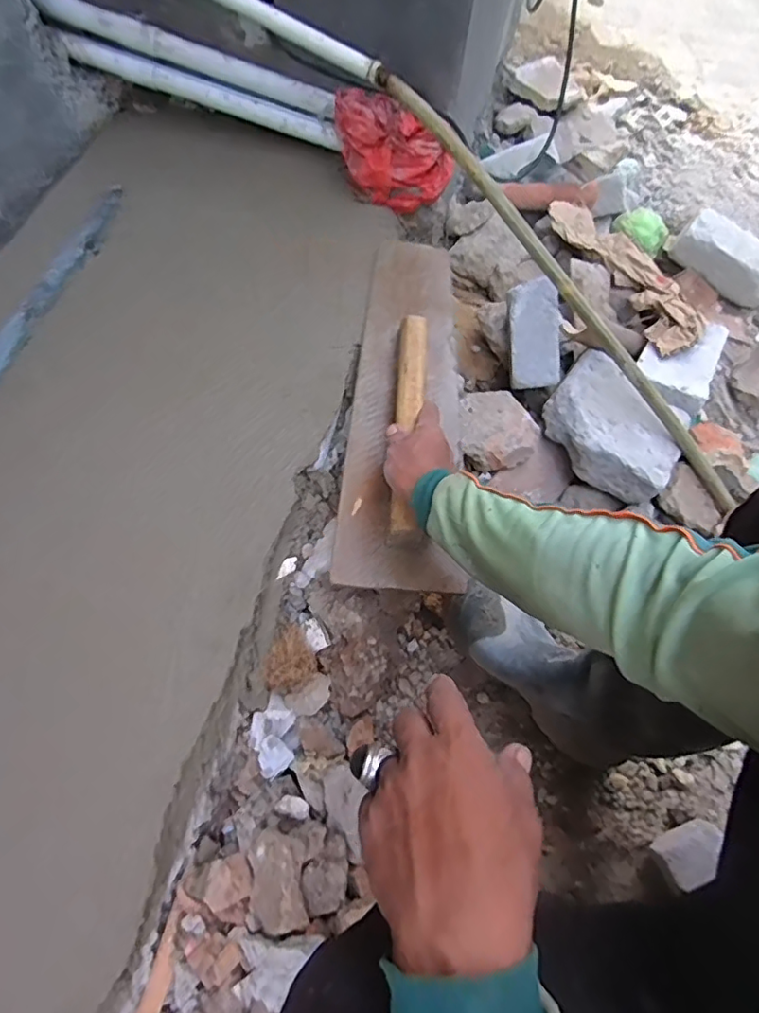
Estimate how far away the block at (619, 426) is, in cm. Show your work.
Opposite edges: (567, 373), (659, 494)
True span ≈ 22.6 cm
Span in the image = √((659 - 567)² + (494 - 373)²) = 152 px
Focal length ≈ 550 px
Distance = focal length · true span / span in the image = 550 · 22.6 / 152 = 81.8 cm
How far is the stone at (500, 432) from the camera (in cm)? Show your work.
Opposite edges: (497, 390), (497, 472)
True span ≈ 12.3 cm
Span in the image = 472 - 390 = 82 px
Distance = focal length · true span / span in the image = 550 · 12.3 / 82 = 82.5 cm
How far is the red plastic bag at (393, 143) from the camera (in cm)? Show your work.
Opposite edges: (334, 98), (437, 200)
True span ≈ 21.9 cm
Span in the image = √((437 - 334)² + (200 - 98)²) = 145 px
Distance = focal length · true span / span in the image = 550 · 21.9 / 145 = 83.1 cm
